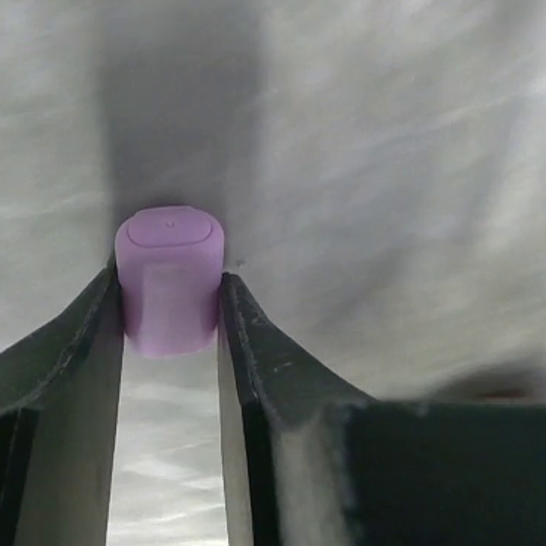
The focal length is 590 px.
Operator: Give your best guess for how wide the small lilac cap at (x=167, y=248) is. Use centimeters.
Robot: 2.3 cm.
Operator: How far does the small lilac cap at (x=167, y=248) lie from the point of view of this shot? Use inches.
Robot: 5.1 in.
